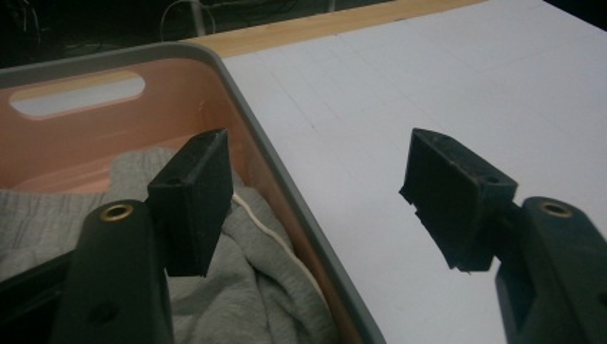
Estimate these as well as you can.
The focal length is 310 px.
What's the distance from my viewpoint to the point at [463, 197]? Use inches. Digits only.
3.2

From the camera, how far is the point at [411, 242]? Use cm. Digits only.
23.6

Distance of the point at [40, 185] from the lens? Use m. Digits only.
0.244

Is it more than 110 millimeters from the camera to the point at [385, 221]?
yes

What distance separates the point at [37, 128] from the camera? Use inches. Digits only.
8.9

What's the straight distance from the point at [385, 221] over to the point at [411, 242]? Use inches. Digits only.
1.0

